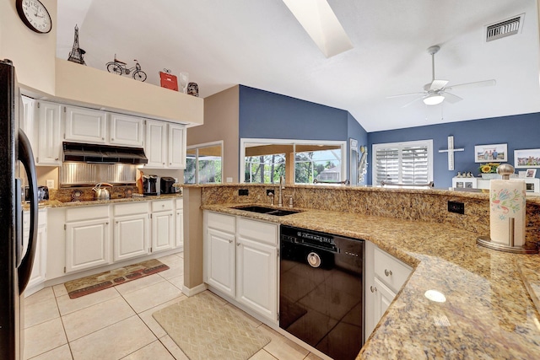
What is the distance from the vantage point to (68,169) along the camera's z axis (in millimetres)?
3186

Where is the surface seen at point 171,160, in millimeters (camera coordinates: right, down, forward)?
(-1644, -325, 3920)

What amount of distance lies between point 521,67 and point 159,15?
5.09 meters

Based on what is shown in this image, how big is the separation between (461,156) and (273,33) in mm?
6050

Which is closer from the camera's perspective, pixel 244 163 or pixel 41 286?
pixel 41 286

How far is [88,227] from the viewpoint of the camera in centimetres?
281

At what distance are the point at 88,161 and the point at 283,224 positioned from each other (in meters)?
2.81

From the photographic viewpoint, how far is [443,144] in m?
6.44

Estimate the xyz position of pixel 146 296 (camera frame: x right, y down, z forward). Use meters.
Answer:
(-1.27, 1.20, 2.41)

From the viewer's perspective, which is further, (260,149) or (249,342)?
(260,149)

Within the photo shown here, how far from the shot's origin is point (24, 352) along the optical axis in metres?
1.63

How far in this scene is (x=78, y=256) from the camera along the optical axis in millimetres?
2744

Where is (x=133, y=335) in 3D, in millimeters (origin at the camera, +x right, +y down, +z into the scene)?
(-1061, 1216, 1825)

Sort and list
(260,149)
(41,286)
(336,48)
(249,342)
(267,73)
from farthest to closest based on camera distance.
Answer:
(260,149) → (267,73) → (336,48) → (41,286) → (249,342)

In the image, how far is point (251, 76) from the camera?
427 centimetres

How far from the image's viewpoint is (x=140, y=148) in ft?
11.6

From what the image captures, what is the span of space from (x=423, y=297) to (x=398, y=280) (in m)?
0.54

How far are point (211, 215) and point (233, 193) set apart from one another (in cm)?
39

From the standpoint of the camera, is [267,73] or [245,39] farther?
[267,73]

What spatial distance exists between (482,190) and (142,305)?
2918mm

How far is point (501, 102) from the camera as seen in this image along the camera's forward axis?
15.8 feet

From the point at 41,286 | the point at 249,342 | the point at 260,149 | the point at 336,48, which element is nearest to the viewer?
the point at 249,342

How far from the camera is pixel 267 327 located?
1.92 meters
